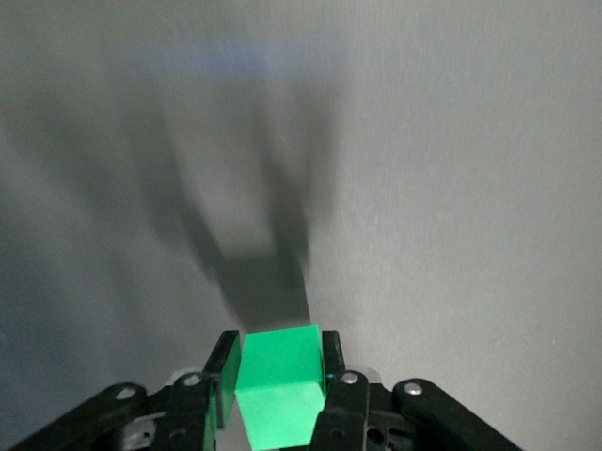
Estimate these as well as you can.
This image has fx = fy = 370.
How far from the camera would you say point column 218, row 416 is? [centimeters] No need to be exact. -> The depth is 12 centimeters.
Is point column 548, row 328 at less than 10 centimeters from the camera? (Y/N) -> N
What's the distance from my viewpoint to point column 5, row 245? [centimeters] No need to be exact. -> About 17 centimeters.
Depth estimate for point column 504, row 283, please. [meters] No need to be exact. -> It's roughly 0.19 meters from the lens.
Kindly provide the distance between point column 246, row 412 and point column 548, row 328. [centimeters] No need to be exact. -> I'd say 17 centimeters.
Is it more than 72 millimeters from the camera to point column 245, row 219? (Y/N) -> Y
